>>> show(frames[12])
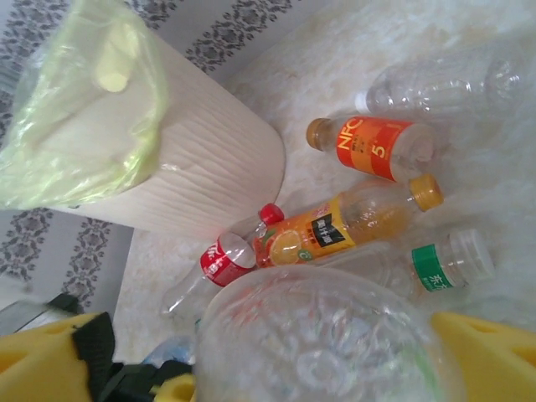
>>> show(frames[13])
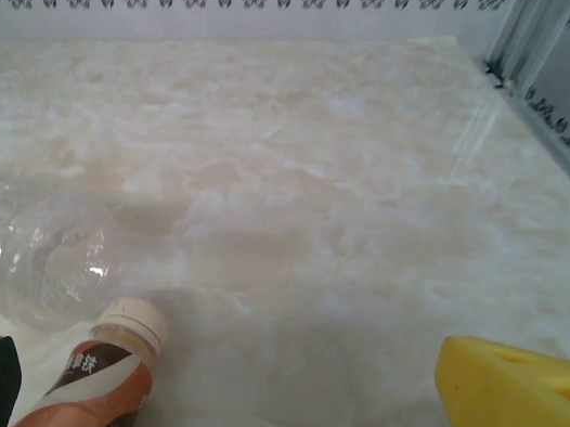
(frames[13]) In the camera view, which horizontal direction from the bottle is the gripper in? right
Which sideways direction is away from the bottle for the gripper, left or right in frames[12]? left
